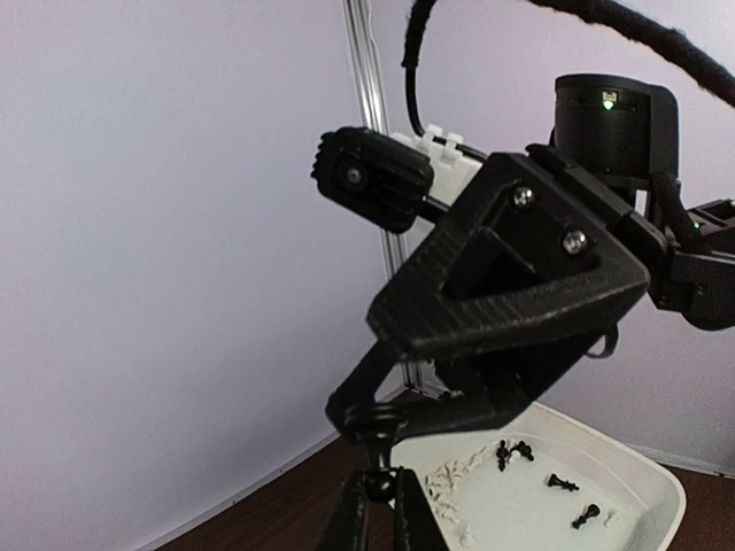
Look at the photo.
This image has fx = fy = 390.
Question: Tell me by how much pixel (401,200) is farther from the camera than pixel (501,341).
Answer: approximately 8.6 centimeters

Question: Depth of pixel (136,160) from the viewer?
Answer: approximately 42.8 centimeters

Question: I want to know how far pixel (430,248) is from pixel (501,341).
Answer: approximately 2.7 centimeters

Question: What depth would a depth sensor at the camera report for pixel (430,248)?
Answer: approximately 9.0 centimeters

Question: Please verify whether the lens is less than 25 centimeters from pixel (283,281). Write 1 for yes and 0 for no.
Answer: 0

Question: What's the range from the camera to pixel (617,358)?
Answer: approximately 51.4 centimeters

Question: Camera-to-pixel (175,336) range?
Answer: approximately 49.0 centimeters

